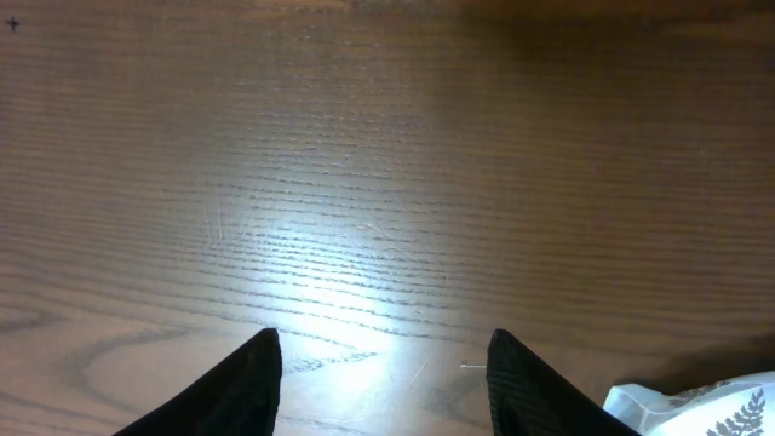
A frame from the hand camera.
> right of the claw: the leaf-print cloth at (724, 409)? True or false?
True
> How far away along the pointing direction is the leaf-print cloth from the gripper fingertips?
Around 7.3 cm
